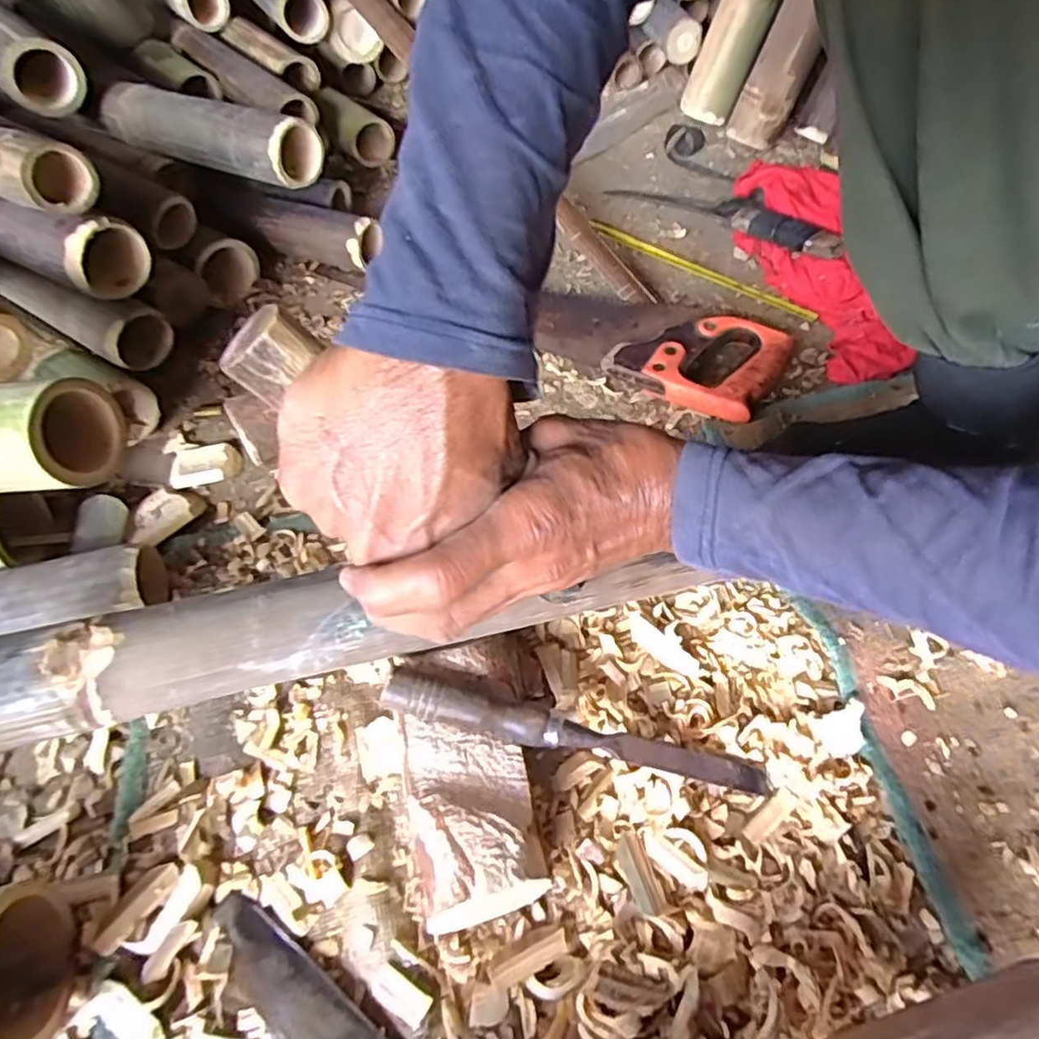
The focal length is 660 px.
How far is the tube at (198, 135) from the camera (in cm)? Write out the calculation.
Endpoints: (98, 105), (324, 163)
Real span ≈ 23.7 cm
Span in the image = √((324 − 98)² + (163 − 105)²) = 233 px
Distance = focal length × real span / span in the image = 660 × 23.7 / 233 = 67.1 cm
